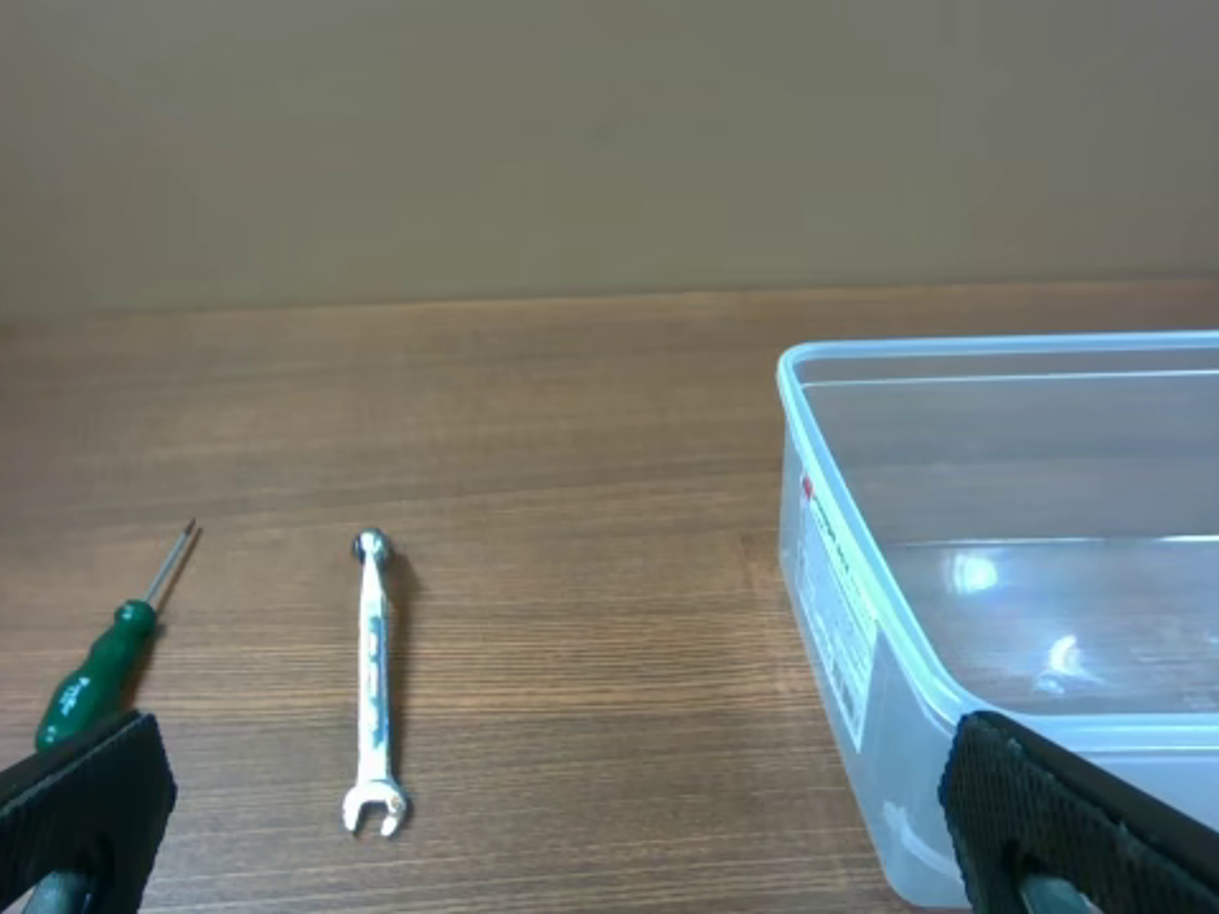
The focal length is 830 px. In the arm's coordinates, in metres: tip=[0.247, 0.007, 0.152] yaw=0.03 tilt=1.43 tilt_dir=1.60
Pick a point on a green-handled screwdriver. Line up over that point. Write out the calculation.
Green-handled screwdriver: pixel (90, 694)
Going straight down, the gripper lands: below the image
Gap right in the image ≈ -0.175 m
Gap up in the image ≈ 0.138 m
Image right, in the arm's axes = (cos(yaw), sin(yaw)) = (cos(0.03), sin(0.03)) = (1.000, 0.030)
Image up, in the arm's axes = (-sin(yaw), cos(yaw)) = (-0.030, 1.000)
Move = gap right · image right + gap up · image up = -0.175 · (1.000, 0.030) + 0.138 · (-0.030, 1.000) = (-0.179, 0.133) m
Goal = tip + move = (0.247, 0.007) + (-0.179, 0.133) = (0.068, 0.140) m
Length of the move = √((-0.179)² + 0.133²) = 0.223 m
Already lined up (within 0.02 m)? 0.223 ≥ 0.02, so no
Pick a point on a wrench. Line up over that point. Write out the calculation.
Wrench: pixel (377, 788)
Going straight down, the gripper lands: below the image
Gap right in the image ≈ -0.065 m
Gap up in the image ≈ 0.104 m
Image right, in the arm's axes = (cos(yaw), sin(yaw)) = (cos(0.03), sin(0.03)) = (1.000, 0.030)
Image up, in the arm's axes = (-sin(yaw), cos(yaw)) = (-0.030, 1.000)
Move = gap right · image right + gap up · image up = -0.065 · (1.000, 0.030) + 0.104 · (-0.030, 1.000) = (-0.068, 0.102) m
Goal = tip + move = (0.247, 0.007) + (-0.068, 0.102) = (0.179, 0.109) m
Length of the move = √((-0.068)² + 0.102²) = 0.123 m
Already lined up (within 0.02 m)? 0.123 ≥ 0.02, so no
